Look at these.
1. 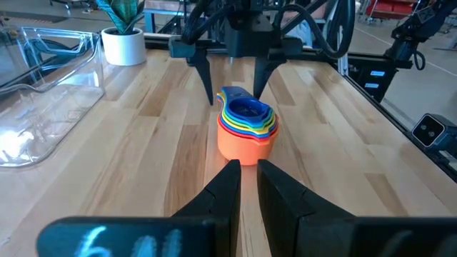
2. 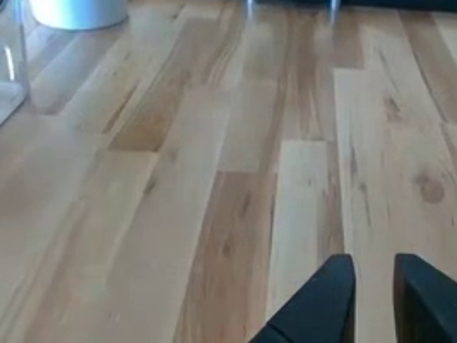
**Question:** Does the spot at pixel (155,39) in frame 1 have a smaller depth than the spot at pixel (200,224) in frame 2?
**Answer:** No.

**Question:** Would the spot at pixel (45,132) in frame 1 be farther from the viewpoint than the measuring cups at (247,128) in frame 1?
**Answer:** Yes.

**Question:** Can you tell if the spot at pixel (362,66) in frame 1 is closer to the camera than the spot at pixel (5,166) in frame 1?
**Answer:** No.

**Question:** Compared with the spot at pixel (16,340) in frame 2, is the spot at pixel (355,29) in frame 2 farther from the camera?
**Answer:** Yes.

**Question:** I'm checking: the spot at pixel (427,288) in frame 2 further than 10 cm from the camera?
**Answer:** No.

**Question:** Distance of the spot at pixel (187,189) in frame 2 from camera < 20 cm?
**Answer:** No.

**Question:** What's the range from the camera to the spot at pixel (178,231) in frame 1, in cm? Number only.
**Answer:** 3

